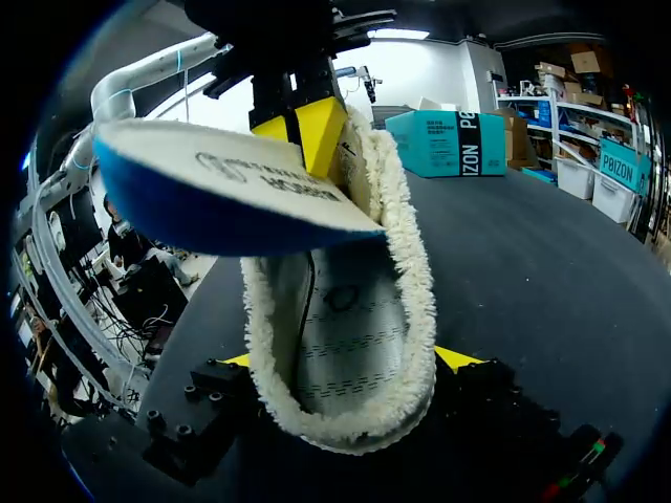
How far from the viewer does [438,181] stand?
38.3 cm

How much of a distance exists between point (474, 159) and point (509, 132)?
1.784 metres

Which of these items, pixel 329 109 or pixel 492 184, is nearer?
pixel 329 109

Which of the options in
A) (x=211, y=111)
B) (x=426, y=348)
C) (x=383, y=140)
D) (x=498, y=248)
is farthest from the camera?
(x=211, y=111)

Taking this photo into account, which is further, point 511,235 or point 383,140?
point 511,235

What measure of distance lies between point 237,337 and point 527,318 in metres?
0.203

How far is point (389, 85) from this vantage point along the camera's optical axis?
2.420m

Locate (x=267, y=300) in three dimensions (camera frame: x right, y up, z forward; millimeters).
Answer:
(-34, -14, 87)

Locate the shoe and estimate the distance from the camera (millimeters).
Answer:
[415, 275], 81 millimeters

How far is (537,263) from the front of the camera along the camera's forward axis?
14.7 centimetres

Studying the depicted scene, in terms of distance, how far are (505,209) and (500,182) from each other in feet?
0.567

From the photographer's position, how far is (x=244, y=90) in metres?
2.271

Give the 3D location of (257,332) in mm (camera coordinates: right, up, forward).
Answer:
(-36, -26, 78)

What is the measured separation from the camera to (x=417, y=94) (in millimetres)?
2528

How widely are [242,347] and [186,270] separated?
2.877 meters

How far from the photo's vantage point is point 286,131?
0.091 metres

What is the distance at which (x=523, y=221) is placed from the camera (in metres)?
0.212

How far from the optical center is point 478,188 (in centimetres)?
33.2
